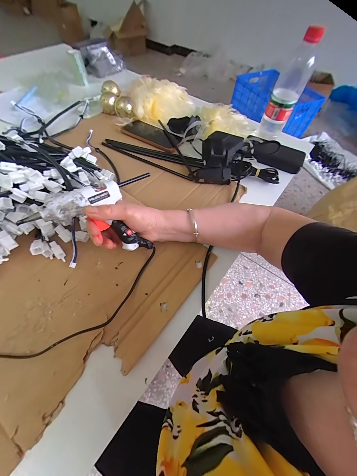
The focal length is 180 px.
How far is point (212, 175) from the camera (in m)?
0.394
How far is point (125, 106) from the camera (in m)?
0.514
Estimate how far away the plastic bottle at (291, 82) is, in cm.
43.0
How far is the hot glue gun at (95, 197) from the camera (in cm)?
27.1
